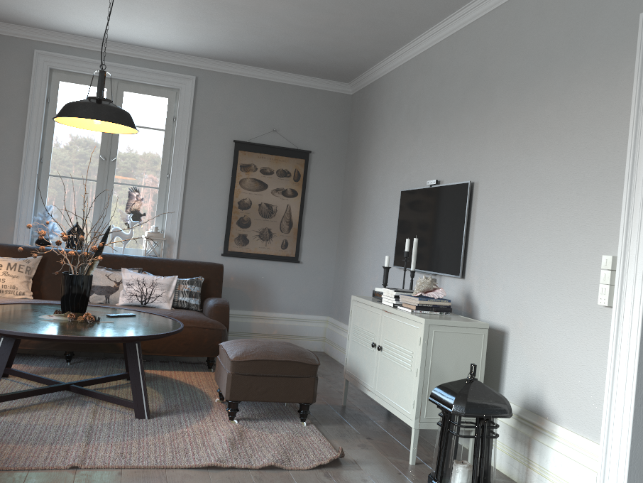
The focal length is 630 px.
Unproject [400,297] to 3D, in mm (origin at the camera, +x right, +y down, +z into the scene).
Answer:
(461, 329, 3684)

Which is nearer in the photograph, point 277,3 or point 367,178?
point 277,3

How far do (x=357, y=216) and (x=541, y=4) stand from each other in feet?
9.43

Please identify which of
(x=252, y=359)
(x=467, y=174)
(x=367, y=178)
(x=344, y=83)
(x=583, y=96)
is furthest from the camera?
(x=344, y=83)

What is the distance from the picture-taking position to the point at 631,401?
8.42ft

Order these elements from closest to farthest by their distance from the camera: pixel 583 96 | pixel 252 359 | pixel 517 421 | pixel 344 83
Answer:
pixel 583 96
pixel 517 421
pixel 252 359
pixel 344 83

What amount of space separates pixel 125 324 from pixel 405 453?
1.79 m

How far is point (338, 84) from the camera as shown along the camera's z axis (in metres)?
6.37

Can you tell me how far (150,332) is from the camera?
3.57 meters

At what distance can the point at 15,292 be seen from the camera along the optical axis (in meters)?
4.83

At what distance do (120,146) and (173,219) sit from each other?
2.77ft

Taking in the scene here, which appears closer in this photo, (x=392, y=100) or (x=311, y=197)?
(x=392, y=100)

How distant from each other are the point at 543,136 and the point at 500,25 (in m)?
0.92

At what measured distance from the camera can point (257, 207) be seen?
6.19 m

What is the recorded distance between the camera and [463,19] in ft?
13.9

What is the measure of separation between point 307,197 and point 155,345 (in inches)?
92.9

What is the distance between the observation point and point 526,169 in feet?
11.3

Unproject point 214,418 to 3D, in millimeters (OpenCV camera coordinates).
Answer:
(-621, 1030, 3671)

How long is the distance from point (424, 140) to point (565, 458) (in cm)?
256

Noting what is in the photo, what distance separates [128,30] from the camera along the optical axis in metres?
5.34

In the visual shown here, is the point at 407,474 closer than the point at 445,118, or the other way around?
the point at 407,474

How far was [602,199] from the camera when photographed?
2848 mm

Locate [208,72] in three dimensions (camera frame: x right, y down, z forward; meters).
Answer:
(-1.10, -1.64, 6.06)
